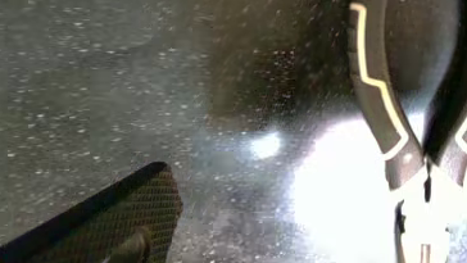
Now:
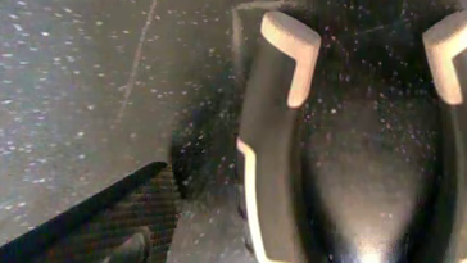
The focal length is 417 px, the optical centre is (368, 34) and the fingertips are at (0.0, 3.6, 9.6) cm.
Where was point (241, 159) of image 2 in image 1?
[355, 14]
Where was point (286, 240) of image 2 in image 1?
[381, 65]
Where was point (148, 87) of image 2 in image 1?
out of view
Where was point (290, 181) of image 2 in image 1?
[384, 31]
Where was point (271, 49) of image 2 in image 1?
out of view
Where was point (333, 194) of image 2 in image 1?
[400, 54]
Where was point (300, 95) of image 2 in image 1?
out of view
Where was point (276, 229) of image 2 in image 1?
[375, 57]
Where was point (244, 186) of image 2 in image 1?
[356, 31]
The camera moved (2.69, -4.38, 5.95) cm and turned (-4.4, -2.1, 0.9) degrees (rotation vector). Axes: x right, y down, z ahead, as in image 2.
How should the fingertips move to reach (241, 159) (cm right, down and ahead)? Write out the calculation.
In image 1: (355, 14)
Lens distortion: small
Corrected for the turn = (355, 14) rotated by (4.4, 2.1, -0.9) degrees = (370, -18)
Parallax in y = -18 - 159 = -177 px
Pixels from centre = -18 - 34 = -52 px
Depth = (focal length * move down - pixels from centre * move ahead) / parallax = (417 * (-4.38) - (-52) * 5.95) / (-177) = (-1826.46 - (-309.4)) / (-177) = -1517.06 / (-177) = 8.6 cm
Right of the camera = (x - centre x) * depth / focal length = (241 - 368) * 8.6 / 417 = -2.6 cm
Down from the camera = (y - centre y) * depth / focal length = (159 - 34) * 8.6 / 417 = 2.6 cm
From the fingertips = (right, down, depth) - fingertips = (-2.6, 2.6, 8.6) - (0.0, 3.6, 9.6) = (-2.6, -1.0, -1.0) cm
Is that point where the fingertips would close? maybe
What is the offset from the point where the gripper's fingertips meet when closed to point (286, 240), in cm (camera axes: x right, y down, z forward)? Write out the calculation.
In image 1: (381, 65)
Lens distortion: small
Corrected for the turn = (381, 65) rotated by (4.4, 2.1, -0.9) degrees = (397, 33)
Parallax in y = 33 - 240 = -207 px
Pixels from centre = 33 - 34 = -1 px
Depth = (focal length * move down - pixels from centre * move ahead) / parallax = (417 * (-4.38) - (-1) * 5.95) / (-207) = (-1826.46 - (-5.95)) / (-207) = -1820.51 / (-207) = 8.8 cm
Right of the camera = (x - centre x) * depth / focal length = (286 - 368) * 8.8 / 417 = -1.7 cm
Down from the camera = (y - centre y) * depth / focal length = (240 - 34) * 8.8 / 417 = 4.3 cm
From the fingertips = (right, down, depth) - fingertips = (-1.7, 4.3, 8.8) - (0.0, 3.6, 9.6) = (-1.7, 0.7, -0.8) cm
Is that point where the fingertips would close? yes
